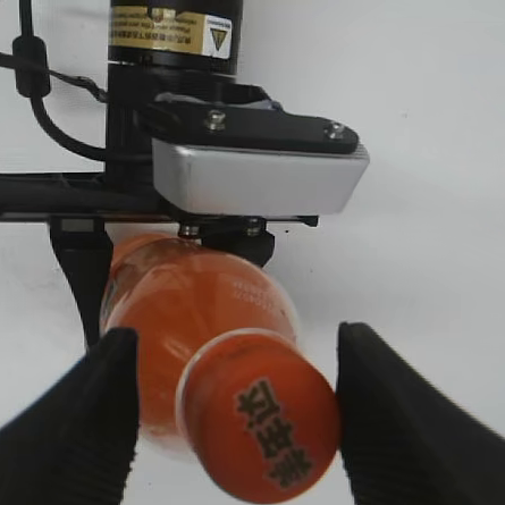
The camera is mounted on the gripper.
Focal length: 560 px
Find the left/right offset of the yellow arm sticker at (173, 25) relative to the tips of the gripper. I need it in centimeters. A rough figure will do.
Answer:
2 centimeters left.
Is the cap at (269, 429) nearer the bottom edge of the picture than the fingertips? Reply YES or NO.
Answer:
YES.
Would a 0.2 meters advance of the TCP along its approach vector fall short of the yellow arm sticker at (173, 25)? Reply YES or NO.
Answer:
NO
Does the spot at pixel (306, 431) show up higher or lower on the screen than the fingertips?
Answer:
In the picture, the spot at pixel (306, 431) appears lower than the fingertips.
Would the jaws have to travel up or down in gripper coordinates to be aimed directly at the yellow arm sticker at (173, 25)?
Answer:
In the gripper frame, pointing straight at the yellow arm sticker at (173, 25) requires the gripper to move up.
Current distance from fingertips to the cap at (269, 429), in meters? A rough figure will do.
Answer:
The fingertips are 0.02 meters from the cap at (269, 429).
